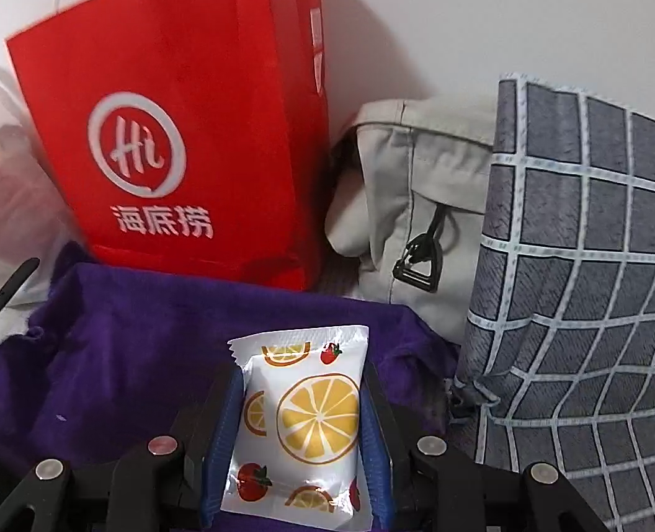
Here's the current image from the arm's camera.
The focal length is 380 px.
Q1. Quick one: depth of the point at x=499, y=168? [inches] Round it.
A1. 7 inches

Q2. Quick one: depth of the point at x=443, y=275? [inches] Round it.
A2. 10 inches

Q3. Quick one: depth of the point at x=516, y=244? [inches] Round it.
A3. 7 inches

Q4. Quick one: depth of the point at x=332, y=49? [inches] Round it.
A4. 11 inches

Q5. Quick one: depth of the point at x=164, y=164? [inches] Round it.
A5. 10 inches

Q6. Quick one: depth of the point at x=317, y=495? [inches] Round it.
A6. 4 inches

